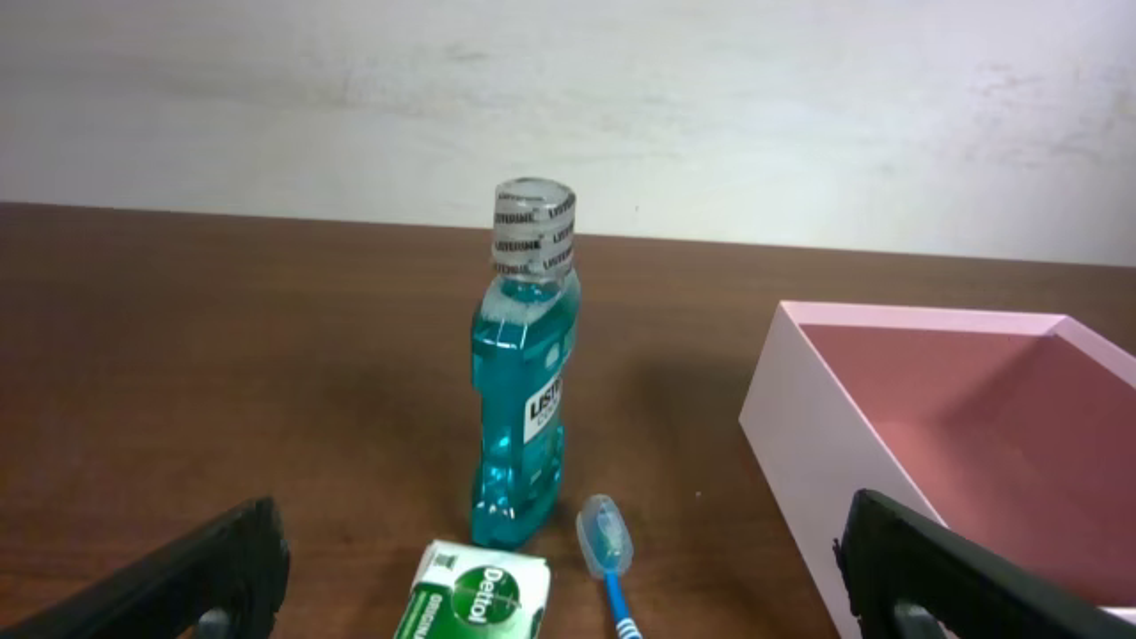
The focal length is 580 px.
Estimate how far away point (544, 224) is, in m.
0.21
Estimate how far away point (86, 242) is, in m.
0.51
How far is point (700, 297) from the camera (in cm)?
53.3
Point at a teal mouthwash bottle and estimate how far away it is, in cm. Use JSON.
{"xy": [522, 331], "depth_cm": 22.0}
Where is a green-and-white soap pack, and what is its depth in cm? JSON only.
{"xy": [480, 591], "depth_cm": 23.0}
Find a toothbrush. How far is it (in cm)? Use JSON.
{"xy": [600, 529], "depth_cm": 27.6}
